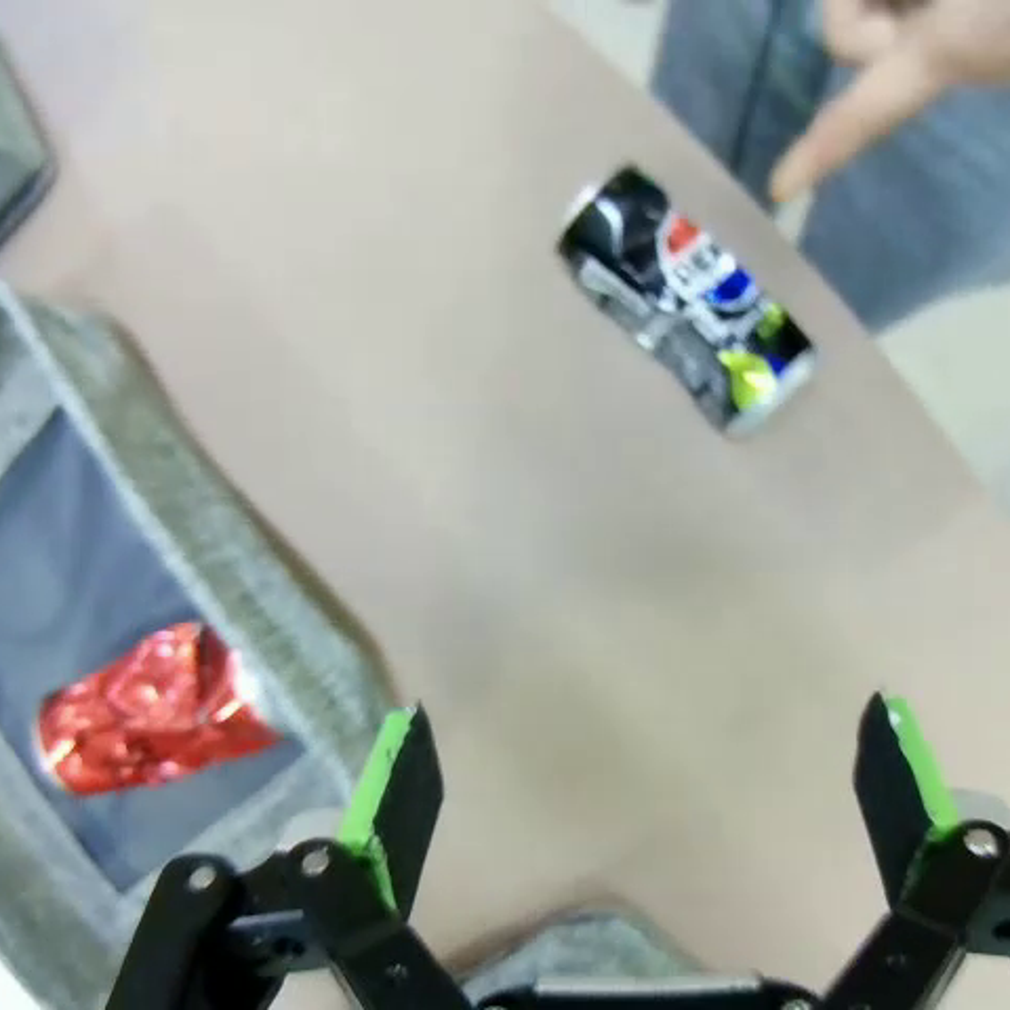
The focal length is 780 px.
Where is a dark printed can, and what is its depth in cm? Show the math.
Pixel: (655, 272)
Endpoints: (582, 196), (782, 400)
Apparent size = sqrt((782 - 582)^2 + (400 - 196)^2) = 286 px
Real size ≈ 11.1 cm
Depth = focal length * real size / apparent size = 780 * 11.1 / 286 = 30.3 cm
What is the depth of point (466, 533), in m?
0.327
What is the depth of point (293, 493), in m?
0.326
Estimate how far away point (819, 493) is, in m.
0.331
